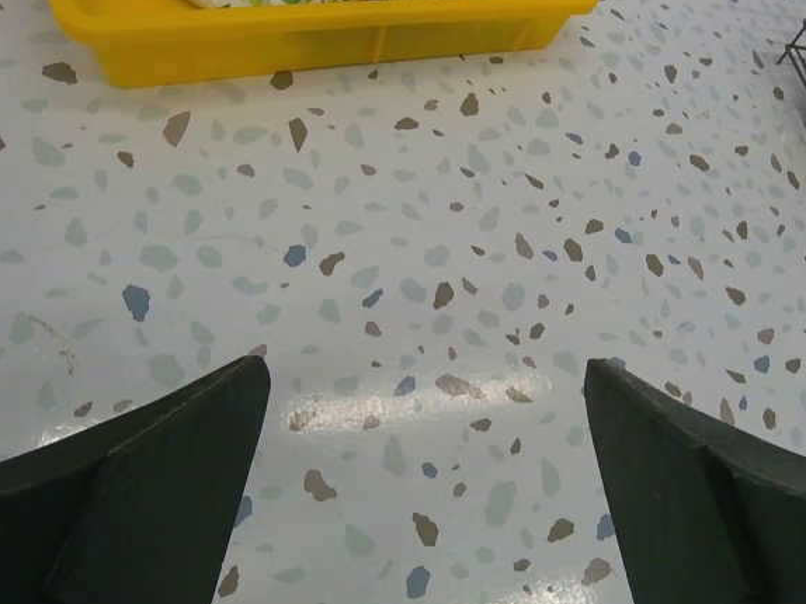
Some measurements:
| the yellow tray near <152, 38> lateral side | left |
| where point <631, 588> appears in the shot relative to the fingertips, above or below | below |
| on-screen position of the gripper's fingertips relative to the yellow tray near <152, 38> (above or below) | below |
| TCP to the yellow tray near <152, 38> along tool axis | 21.9 cm |
